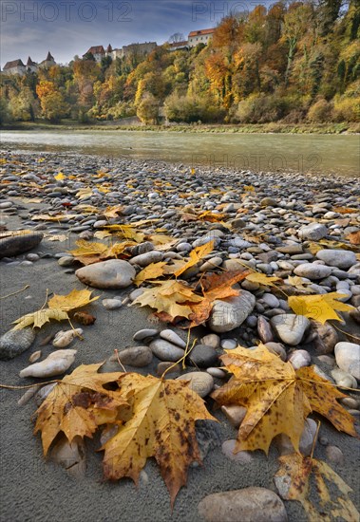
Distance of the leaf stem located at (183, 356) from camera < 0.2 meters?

No.

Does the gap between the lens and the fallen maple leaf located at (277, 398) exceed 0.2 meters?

Yes.

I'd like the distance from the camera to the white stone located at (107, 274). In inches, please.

23.7 inches.

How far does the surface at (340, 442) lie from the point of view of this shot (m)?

0.355 meters.

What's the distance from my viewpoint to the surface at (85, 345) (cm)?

46.7 centimeters.

